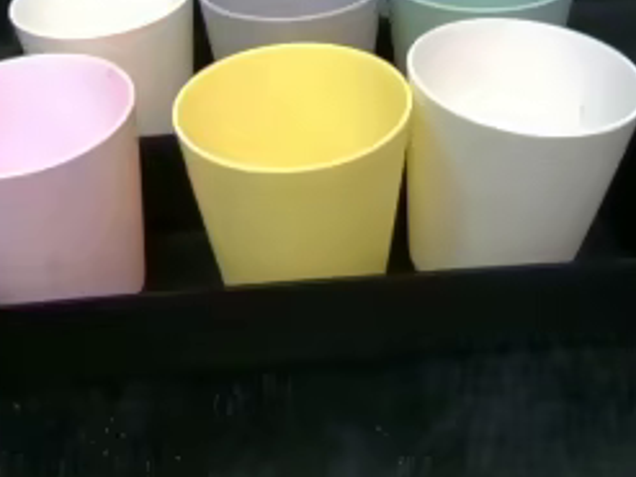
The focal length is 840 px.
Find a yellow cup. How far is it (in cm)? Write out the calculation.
Pixel: (294, 112)
Endpoints: (288, 44), (306, 278)
Span in pixels = √((306 - 288)² + (278 - 44)²) = 235 px
Real span ≈ 7.8 cm
Distance from the camera = focal length × real span / span in pixels = 840 × 7.8 / 235 = 27.9 cm
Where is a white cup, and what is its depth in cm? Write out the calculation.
Pixel: (529, 94)
Endpoints: (527, 21), (527, 261)
Span in pixels = 261 - 21 = 240 px
Real span ≈ 8.2 cm
Distance from the camera = focal length × real span / span in pixels = 840 × 8.2 / 240 = 28.7 cm
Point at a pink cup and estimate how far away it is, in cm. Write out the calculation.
Pixel: (19, 135)
Endpoints: (14, 61), (27, 301)
Span in pixels = √((27 - 14)² + (301 - 61)²) = 240 px
Real span ≈ 7.8 cm
Distance from the camera = focal length × real span / span in pixels = 840 × 7.8 / 240 = 27.3 cm
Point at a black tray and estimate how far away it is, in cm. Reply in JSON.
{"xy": [196, 326], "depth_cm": 26.2}
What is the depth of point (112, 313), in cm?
25.6
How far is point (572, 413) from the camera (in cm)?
25.7
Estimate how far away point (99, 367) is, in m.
0.275
